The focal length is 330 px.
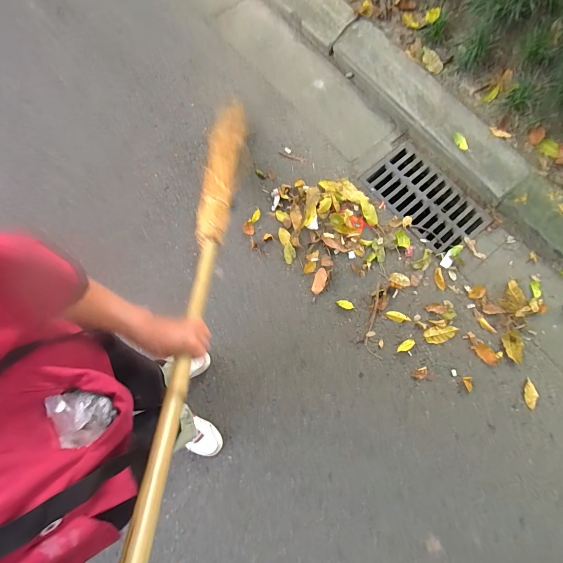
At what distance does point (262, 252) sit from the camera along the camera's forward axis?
129.5cm

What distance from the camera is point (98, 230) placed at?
1267 millimetres

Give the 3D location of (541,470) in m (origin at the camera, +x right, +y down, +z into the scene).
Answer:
(0.897, 0.652, 1.138)

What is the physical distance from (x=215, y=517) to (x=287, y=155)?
1379 millimetres

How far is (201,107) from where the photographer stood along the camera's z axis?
4.614ft

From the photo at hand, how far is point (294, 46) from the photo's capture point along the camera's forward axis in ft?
5.065

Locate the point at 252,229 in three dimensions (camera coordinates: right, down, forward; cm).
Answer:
(-11.5, -20.7, 130.5)

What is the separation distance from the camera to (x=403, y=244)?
1.316 meters

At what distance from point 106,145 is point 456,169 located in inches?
58.80

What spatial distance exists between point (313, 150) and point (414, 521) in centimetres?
143.3

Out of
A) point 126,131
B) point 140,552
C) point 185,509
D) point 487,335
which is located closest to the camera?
point 140,552

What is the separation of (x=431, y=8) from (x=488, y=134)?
0.644m

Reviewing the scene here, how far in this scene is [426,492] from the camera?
1.137m

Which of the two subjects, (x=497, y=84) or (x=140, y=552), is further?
(x=497, y=84)

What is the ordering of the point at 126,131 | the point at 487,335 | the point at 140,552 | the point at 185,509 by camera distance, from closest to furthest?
the point at 140,552, the point at 185,509, the point at 487,335, the point at 126,131

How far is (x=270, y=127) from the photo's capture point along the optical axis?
1398 millimetres

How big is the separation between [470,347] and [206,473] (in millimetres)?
1062

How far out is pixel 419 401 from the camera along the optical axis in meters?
1.200

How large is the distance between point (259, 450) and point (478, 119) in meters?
1.578

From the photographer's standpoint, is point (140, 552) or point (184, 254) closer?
point (140, 552)

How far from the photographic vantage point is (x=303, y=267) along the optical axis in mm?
1285

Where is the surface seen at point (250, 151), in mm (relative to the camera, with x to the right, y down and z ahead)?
(-129, -532, 1351)
